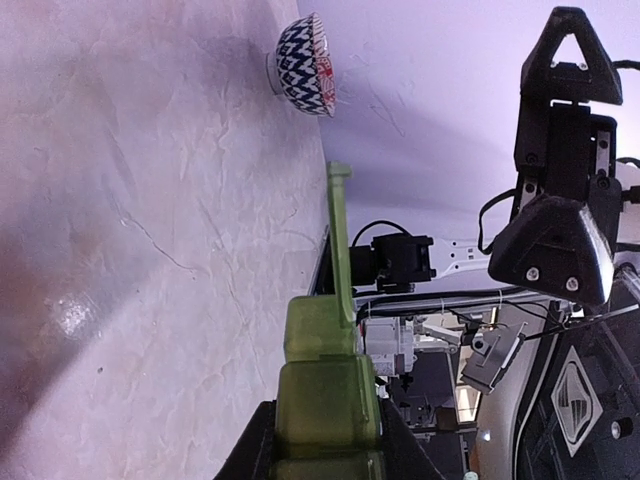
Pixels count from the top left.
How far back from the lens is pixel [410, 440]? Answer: 0.069 m
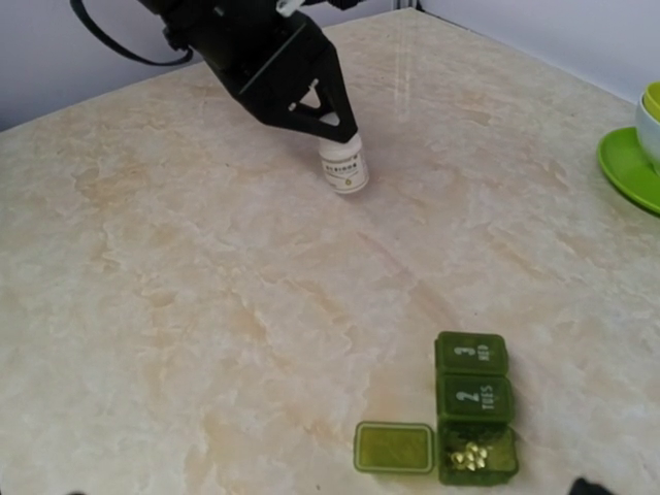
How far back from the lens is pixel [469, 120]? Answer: 0.535 m
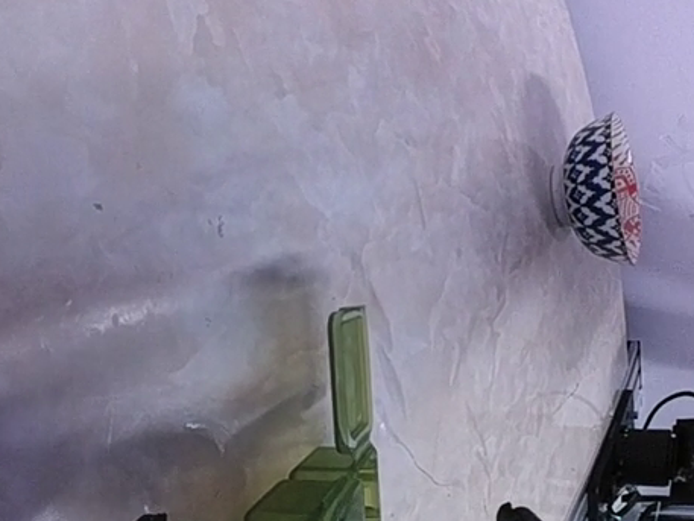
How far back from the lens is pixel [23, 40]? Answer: 0.103 m
